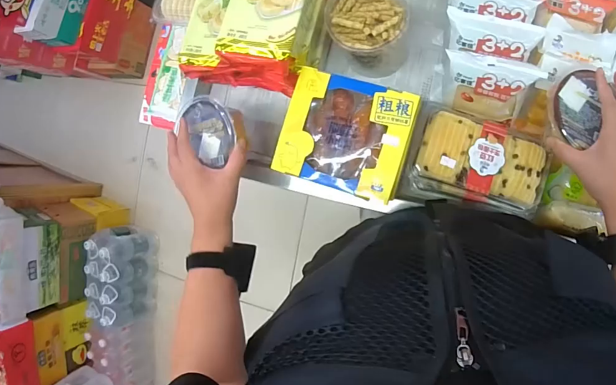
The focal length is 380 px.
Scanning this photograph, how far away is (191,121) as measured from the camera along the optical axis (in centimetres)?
53.9

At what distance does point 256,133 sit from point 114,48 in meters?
1.073

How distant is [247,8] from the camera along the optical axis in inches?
18.35

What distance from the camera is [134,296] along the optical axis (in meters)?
1.383

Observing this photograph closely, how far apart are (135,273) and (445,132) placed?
4.305ft

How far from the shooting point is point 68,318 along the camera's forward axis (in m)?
1.239

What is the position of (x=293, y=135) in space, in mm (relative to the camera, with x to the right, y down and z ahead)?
(-19, -74, 503)

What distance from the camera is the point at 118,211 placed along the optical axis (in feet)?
4.979

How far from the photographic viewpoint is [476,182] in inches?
19.27

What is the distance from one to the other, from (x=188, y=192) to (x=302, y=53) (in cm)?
24.4

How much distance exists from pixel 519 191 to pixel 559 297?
0.321 meters

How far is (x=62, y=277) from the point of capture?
3.890ft

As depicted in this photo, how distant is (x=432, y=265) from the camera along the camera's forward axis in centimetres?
24.9

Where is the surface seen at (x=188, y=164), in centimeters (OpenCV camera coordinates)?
(-16.2, -3.6, 49.9)

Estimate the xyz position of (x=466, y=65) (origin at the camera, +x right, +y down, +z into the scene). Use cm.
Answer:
(19.9, -16.3, 43.9)

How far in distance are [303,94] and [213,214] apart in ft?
0.635

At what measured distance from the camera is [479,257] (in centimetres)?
24.4
